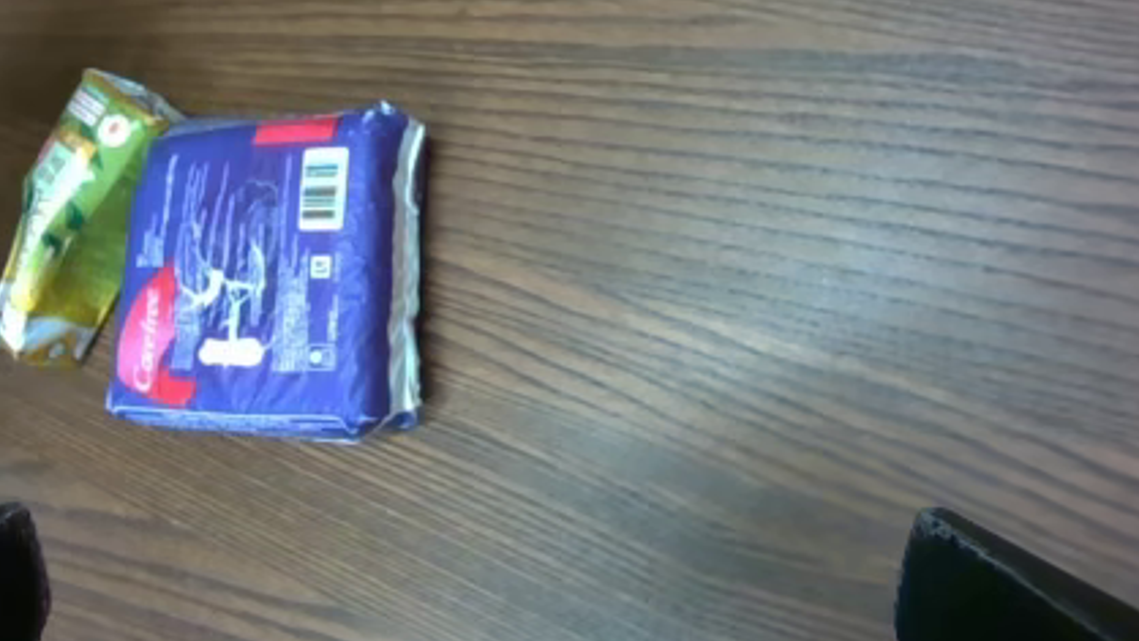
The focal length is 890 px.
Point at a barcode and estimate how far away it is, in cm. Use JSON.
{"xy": [325, 162], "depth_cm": 34.3}
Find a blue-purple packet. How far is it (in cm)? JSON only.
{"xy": [271, 271], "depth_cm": 34.2}
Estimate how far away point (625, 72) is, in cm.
36.6
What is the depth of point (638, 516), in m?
0.340
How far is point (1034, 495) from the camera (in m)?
0.297
